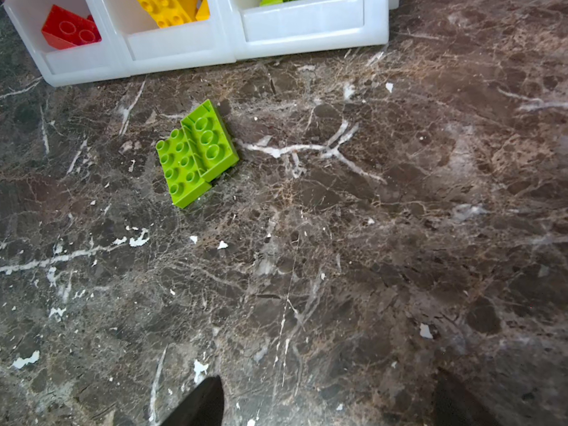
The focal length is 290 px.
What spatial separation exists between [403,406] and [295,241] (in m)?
0.11

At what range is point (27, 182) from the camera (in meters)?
0.37

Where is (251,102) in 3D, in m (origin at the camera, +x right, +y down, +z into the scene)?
(-0.025, -0.088, 0.257)

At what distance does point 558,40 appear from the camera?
160 millimetres

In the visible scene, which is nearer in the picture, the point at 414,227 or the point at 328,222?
the point at 414,227

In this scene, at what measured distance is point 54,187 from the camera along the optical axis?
1.120 feet

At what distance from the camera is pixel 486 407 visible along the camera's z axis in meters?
0.12

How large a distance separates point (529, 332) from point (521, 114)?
0.12 m

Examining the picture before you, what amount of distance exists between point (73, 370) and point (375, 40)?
1.058ft

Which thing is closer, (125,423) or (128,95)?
(125,423)

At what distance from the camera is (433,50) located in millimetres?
196

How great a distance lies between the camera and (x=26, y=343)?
0.28m

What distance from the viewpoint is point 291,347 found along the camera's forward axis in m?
0.17

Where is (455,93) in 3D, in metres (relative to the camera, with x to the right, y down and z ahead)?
(0.114, -0.074, 0.179)

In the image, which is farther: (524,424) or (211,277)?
(211,277)

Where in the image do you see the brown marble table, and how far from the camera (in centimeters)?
[495, 186], 15.0 centimeters

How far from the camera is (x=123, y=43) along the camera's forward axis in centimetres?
28.1

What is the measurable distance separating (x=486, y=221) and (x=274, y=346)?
0.475ft
